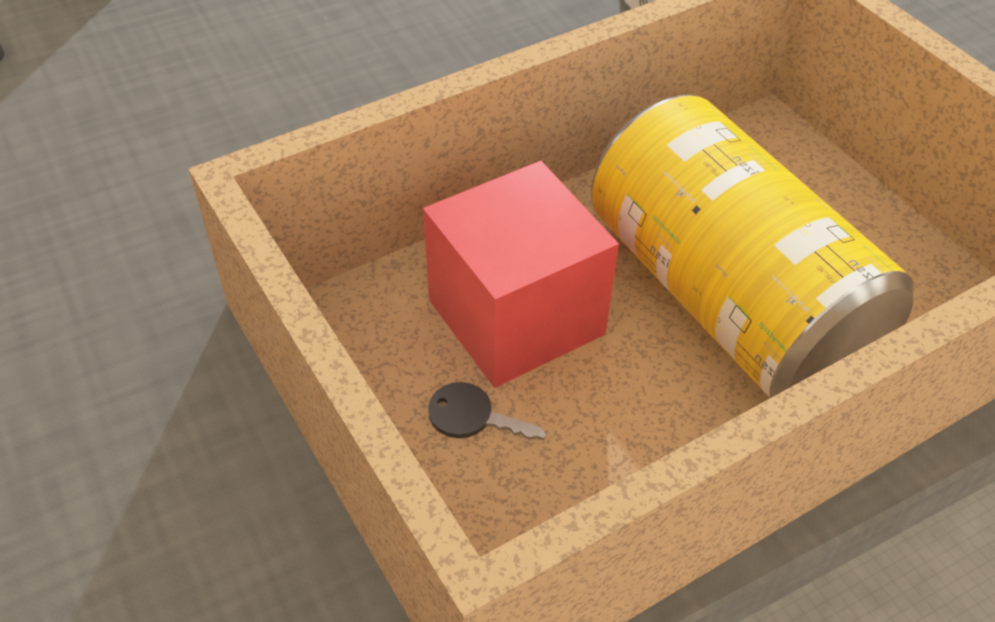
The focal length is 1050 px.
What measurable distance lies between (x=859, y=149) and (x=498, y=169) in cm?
17.3

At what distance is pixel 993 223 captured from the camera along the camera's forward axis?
1.437 ft

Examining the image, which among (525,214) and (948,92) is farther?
(948,92)

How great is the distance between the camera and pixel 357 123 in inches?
15.68

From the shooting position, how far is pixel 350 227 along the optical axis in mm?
429

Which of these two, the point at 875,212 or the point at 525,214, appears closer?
the point at 525,214

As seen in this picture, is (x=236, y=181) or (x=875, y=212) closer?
(x=236, y=181)

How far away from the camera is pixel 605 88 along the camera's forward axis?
45.5 cm

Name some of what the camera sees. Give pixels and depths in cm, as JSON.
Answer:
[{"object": "key", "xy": [472, 414], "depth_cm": 39.6}, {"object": "cube", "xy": [518, 271], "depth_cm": 37.5}]

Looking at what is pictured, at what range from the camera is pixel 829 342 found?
36.3cm

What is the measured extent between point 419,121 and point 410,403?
0.110 metres

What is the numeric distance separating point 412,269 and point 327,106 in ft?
0.404

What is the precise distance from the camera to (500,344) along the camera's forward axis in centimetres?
38.8

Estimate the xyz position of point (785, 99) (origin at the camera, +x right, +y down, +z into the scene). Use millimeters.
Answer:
(144, -105, 521)

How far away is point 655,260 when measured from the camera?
410 mm

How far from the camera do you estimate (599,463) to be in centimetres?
38.6

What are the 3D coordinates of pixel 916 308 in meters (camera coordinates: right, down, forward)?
(0.175, -0.001, 0.436)

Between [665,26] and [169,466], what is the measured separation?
0.891ft
